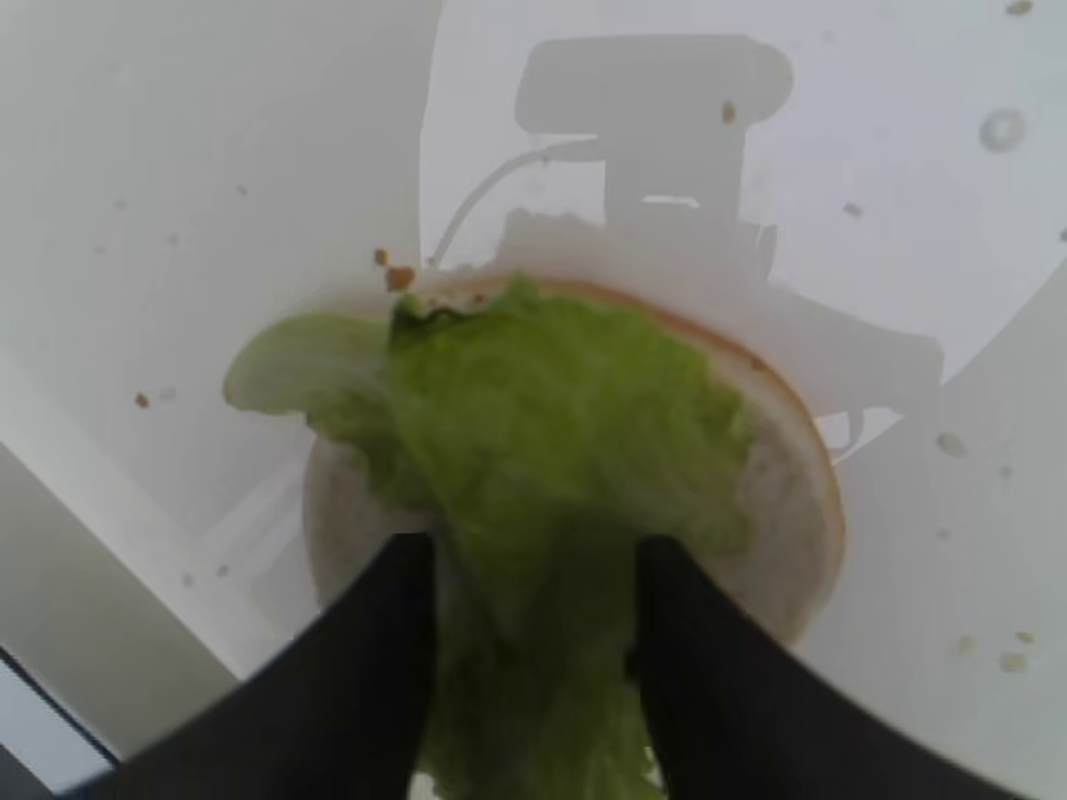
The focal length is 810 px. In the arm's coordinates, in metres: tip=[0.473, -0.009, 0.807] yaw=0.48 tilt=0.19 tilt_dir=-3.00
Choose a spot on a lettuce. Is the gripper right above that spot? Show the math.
Lettuce: pixel (552, 432)
Going straight down, the gripper lands at: (537, 600)
Gap right in the image ≈ 0.002 m
Gap up in the image ≈ 0.027 m
Image right, in the arm's axes = (cos(yaw), sin(yaw)) = (cos(0.48), sin(0.48)) = (0.887, 0.462)
Image up, in the arm's axes = (-sin(yaw), cos(yaw)) = (-0.462, 0.887)
Move = gap right × image right + gap up × image up = 0.002 × (0.887, 0.462) + 0.027 × (-0.462, 0.887) = (-0.011, 0.025) m
New position = tip + move = (0.473, -0.009) + (-0.011, 0.025) = (0.462, 0.016) m
Length of the move = √((-0.011)² + 0.025²) = 0.027 m
Lined up (within 0.02 m)? 0.027 ≥ 0.02, so no
